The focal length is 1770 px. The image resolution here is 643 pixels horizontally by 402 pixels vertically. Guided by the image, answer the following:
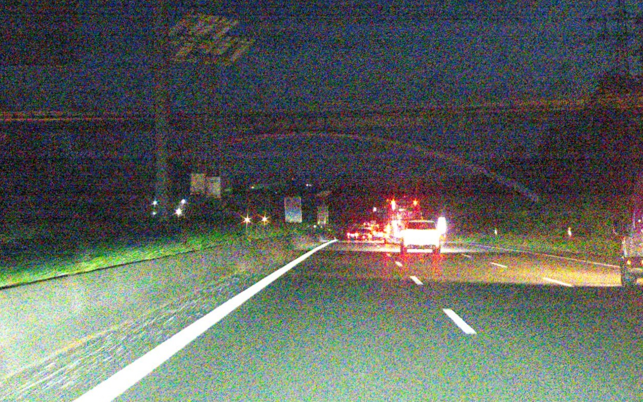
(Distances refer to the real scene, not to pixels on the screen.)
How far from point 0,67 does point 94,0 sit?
111 inches

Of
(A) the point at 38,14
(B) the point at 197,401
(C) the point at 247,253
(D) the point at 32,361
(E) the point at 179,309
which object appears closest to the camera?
(B) the point at 197,401

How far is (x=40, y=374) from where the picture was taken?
655 inches

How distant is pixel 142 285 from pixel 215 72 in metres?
25.1

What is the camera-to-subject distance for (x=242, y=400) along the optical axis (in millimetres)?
14410

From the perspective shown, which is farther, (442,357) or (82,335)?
(82,335)

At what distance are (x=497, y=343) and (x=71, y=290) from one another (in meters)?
5.04

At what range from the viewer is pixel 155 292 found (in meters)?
27.7

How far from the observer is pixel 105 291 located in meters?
22.7

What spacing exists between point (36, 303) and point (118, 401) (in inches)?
160

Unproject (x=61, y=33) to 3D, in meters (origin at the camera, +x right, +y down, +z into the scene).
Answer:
(-6.36, -4.08, 43.68)

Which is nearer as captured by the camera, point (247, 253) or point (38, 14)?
point (38, 14)

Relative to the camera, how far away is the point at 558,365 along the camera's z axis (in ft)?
59.2

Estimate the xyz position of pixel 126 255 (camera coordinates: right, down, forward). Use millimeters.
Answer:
(-2804, 777, 25579)

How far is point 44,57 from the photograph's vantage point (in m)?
43.7

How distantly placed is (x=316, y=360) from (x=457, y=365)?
152cm

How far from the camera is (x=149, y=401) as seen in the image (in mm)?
14350

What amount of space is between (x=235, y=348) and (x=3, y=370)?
4.84 meters

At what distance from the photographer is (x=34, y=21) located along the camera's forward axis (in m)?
43.6

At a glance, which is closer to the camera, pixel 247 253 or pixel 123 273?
pixel 123 273

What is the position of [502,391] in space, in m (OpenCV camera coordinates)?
(1.56, 1.64, 15.26)

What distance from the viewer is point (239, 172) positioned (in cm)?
5693

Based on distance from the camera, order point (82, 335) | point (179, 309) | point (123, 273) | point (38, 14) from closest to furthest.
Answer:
point (82, 335)
point (123, 273)
point (179, 309)
point (38, 14)
